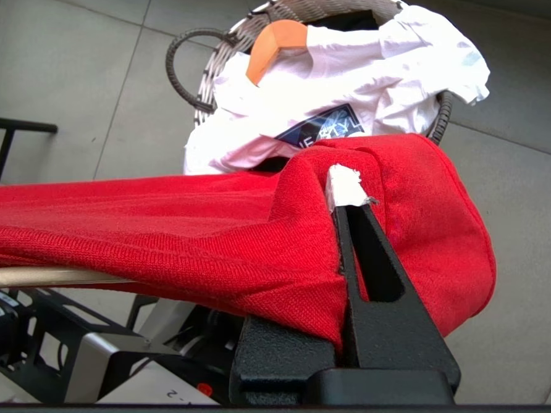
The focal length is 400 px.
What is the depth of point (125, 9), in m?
1.146
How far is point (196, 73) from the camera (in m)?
1.051
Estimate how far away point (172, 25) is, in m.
1.088
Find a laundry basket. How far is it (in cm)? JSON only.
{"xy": [317, 1], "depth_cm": 60.6}
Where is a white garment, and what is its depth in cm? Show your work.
Pixel: (356, 87)
Edge pixels: (216, 109), (481, 56)
Size in pixels = √((481 - 216)² + (109 - 56)²) = 270 px
Actual size ≈ 39.2 cm
Depth = focal length · actual size / size in pixels = 400 · 39.2 / 270 = 58.1 cm
